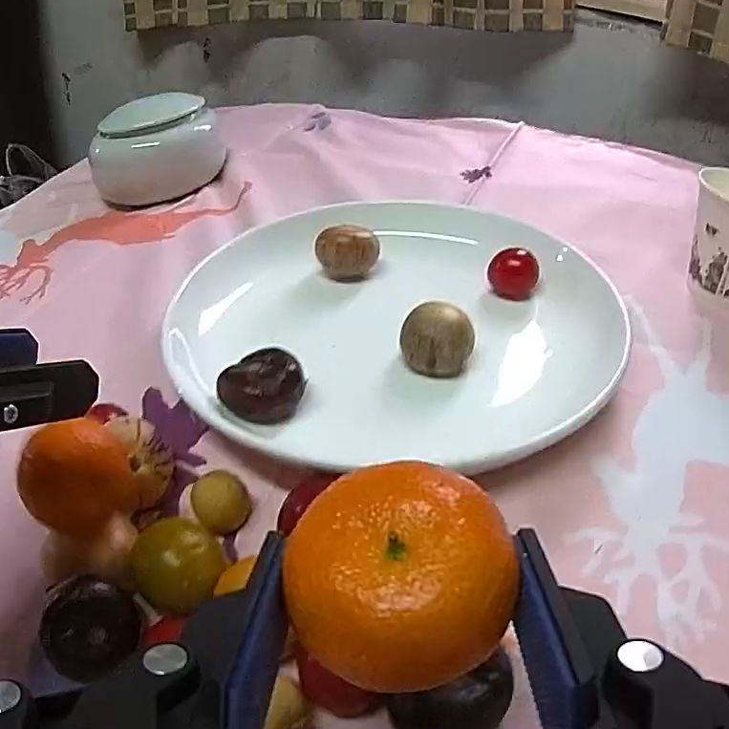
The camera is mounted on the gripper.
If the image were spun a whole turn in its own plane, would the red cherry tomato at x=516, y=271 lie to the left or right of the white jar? Right
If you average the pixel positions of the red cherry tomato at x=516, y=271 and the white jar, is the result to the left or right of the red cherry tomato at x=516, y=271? Left
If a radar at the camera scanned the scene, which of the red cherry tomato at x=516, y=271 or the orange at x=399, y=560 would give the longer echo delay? The red cherry tomato
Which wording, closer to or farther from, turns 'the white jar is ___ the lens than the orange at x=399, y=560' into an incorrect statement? Closer to
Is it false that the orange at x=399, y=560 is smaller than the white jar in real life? No
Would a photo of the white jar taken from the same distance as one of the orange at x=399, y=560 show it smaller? No
